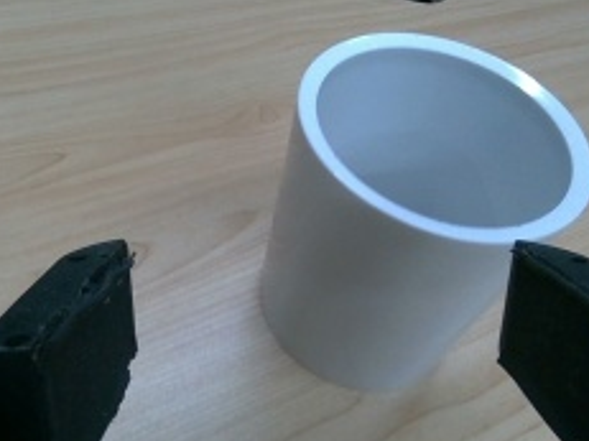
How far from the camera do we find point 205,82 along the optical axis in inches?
11.95

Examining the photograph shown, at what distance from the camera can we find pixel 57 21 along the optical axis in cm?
31.5

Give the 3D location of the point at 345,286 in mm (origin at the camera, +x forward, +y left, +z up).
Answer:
(164, -15, -20)

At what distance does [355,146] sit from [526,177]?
60mm

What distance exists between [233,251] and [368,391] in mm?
80

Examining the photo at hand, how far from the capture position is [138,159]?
0.260 metres

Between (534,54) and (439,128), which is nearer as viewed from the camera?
(439,128)

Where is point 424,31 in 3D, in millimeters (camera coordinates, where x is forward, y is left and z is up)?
(376, -85, 124)

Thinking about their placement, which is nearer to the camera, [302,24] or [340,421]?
[340,421]

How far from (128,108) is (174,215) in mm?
73

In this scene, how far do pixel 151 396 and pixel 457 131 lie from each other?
143 mm

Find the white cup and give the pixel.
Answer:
(419, 212)

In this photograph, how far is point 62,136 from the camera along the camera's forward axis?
261 millimetres

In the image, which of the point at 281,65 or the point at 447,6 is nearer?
the point at 281,65

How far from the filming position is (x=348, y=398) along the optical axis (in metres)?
0.205

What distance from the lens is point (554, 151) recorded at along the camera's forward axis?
0.170 m

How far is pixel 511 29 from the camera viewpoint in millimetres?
398

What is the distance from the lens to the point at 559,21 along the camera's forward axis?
1.366ft
